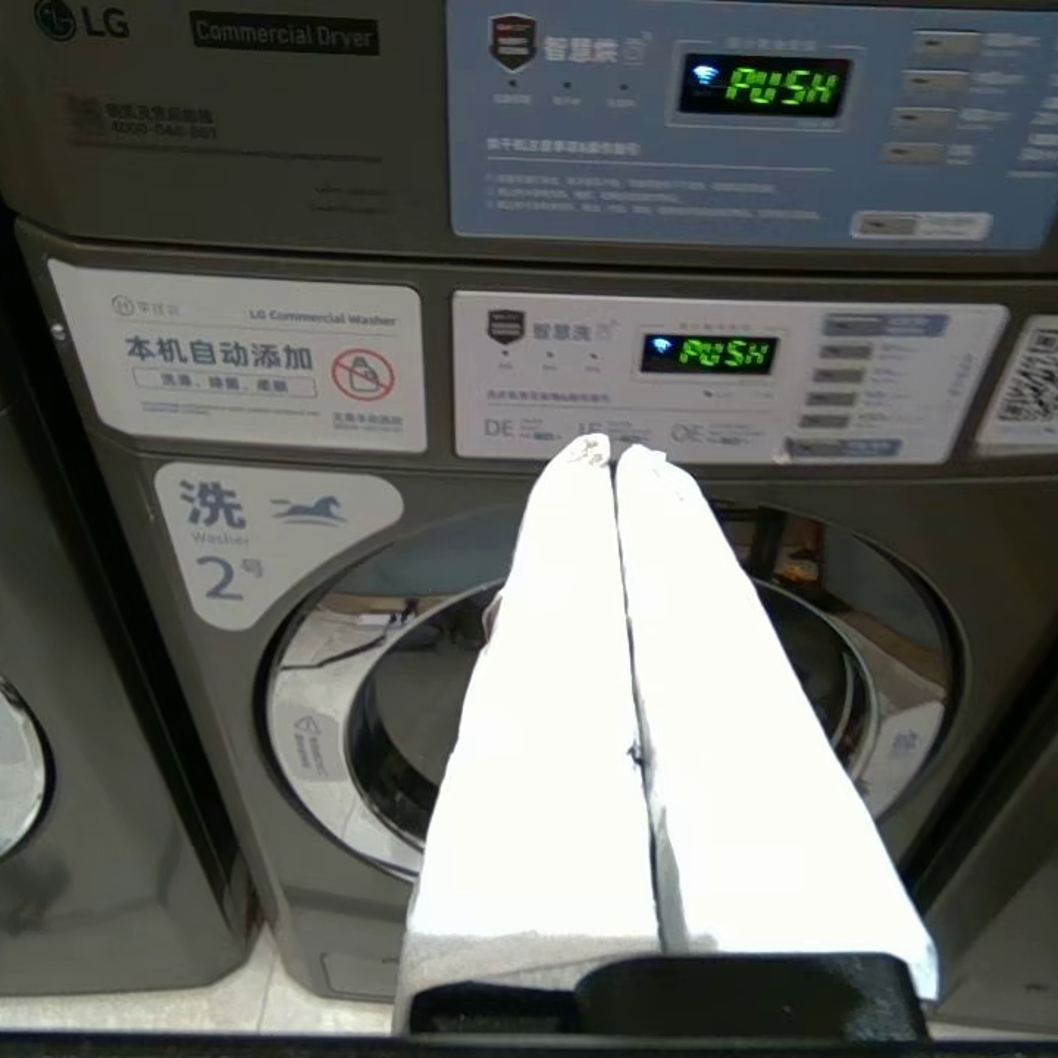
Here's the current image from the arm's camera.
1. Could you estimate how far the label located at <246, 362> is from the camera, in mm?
I'd say 513 millimeters.
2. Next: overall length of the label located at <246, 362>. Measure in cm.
Approximately 18.8 centimeters.
